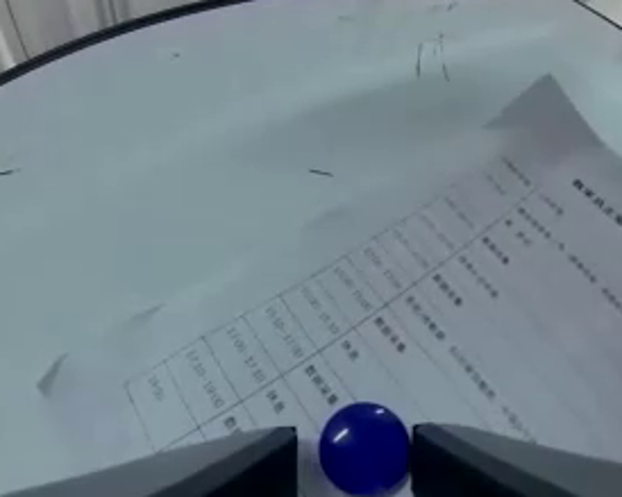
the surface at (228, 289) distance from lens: 11.7 centimeters
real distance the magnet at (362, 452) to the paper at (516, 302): 7.9 centimeters
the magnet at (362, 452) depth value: 9.6 centimeters
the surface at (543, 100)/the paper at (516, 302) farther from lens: the surface at (543, 100)
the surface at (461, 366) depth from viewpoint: 10.5 centimeters
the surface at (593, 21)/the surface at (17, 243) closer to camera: the surface at (17, 243)
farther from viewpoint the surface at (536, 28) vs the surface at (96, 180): the surface at (536, 28)
